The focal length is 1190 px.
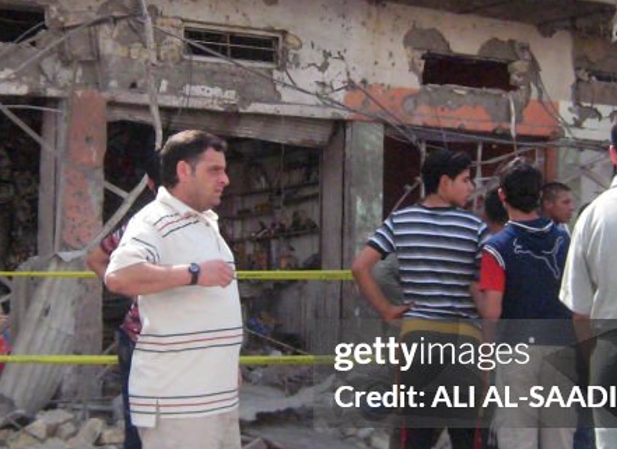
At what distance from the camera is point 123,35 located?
9.74 meters

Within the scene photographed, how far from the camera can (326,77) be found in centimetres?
1097

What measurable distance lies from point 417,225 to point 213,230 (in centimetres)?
153

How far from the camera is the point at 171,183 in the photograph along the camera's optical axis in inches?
160

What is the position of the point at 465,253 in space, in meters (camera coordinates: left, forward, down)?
(-0.68, 5.38, 0.13)

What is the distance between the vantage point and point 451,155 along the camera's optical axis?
5.47m

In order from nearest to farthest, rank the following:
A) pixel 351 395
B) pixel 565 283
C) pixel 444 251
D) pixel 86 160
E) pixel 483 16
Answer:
pixel 565 283
pixel 444 251
pixel 351 395
pixel 86 160
pixel 483 16

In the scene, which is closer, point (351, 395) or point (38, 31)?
point (351, 395)

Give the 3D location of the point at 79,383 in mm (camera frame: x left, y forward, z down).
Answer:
(1733, 8911, 1208)

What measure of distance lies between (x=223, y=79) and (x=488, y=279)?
17.8 feet

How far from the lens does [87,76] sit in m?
9.54

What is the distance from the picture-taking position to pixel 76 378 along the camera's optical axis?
29.1ft

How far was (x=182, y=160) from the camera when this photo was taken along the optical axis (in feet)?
13.2

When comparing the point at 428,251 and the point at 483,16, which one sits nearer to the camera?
the point at 428,251

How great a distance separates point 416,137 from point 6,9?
3.98 metres

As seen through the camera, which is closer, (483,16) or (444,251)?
(444,251)

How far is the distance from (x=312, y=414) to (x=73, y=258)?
1.95m

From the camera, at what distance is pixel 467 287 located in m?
5.38

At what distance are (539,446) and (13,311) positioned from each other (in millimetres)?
4256

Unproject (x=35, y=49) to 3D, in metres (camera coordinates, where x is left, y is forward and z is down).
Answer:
(2.16, 9.26, -1.39)

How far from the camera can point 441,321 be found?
535 centimetres

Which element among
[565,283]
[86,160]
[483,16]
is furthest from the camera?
[483,16]

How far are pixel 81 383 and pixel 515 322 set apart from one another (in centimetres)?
456
